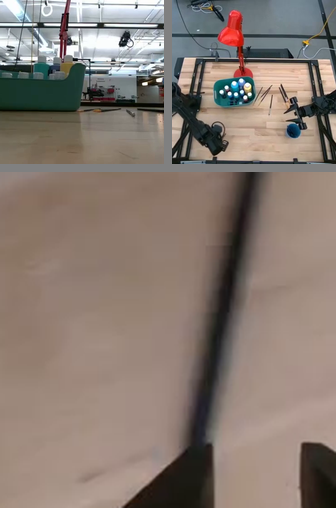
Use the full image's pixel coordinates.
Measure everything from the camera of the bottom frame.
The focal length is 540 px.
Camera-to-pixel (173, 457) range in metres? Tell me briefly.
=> The camera is 0.169 m from pixel (173, 457).
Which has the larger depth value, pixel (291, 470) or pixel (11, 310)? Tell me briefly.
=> Pixel (291, 470) is further away.
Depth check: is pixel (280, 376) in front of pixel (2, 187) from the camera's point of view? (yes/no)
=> no
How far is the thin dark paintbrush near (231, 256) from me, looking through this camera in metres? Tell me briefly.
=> Roughly 0.142 m from the viewpoint.
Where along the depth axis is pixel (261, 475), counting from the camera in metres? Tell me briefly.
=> 0.176 m, roughly.
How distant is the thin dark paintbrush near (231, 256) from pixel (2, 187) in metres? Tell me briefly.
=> Looks like 0.057 m.
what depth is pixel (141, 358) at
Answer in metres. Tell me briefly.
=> Pixel (141, 358) sits about 0.153 m away.
